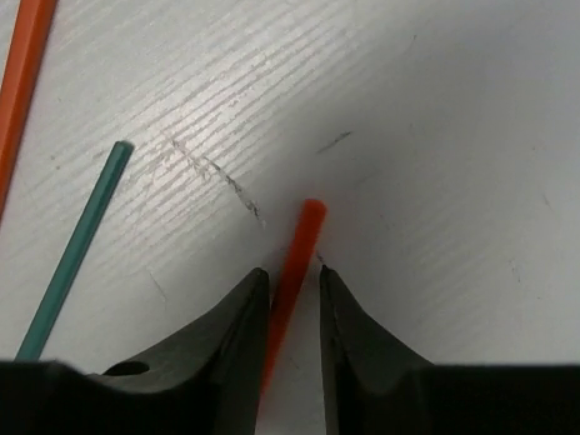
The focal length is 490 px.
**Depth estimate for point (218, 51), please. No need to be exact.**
Its depth is about 13 cm.

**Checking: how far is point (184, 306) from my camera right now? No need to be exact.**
That's 15 cm.

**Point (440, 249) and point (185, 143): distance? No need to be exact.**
I'd say 8 cm.

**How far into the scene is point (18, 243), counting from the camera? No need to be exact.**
Close to 15 cm.

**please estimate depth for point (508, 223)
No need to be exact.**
It's about 14 cm away.

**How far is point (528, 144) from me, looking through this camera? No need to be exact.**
14 cm from the camera.

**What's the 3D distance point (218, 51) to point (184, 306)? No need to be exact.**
They're about 7 cm apart.

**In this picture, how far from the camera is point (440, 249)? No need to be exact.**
I'd say 14 cm.

